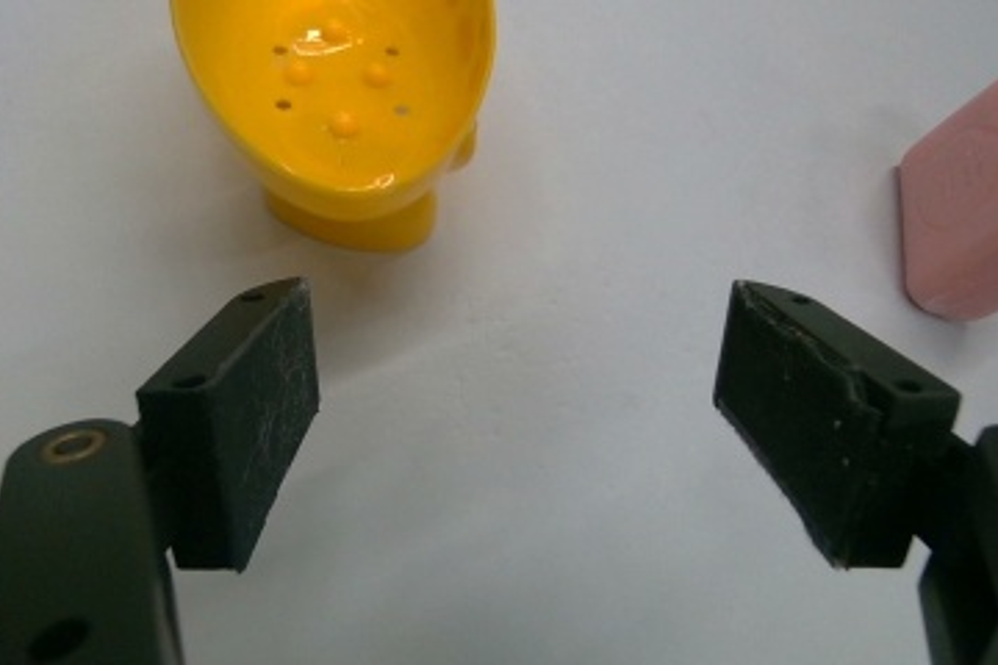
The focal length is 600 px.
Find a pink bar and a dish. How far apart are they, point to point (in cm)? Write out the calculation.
Pink bar: pixel (985, 195), depth ~ 18.8 cm
Dish: pixel (339, 112), depth ~ 15.8 cm
Difference in the image plane ~ 19.7 cm
Depth difference = 18.8 - 15.8 = 3.0 cm
Distance = sqrt(difference in the image plane**2 + depth difference**2) = sqrt(19.7**2 + 3.0**2) = 19.9 cm
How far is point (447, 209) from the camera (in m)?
0.18
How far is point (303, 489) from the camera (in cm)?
14.0
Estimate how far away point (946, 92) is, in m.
0.28
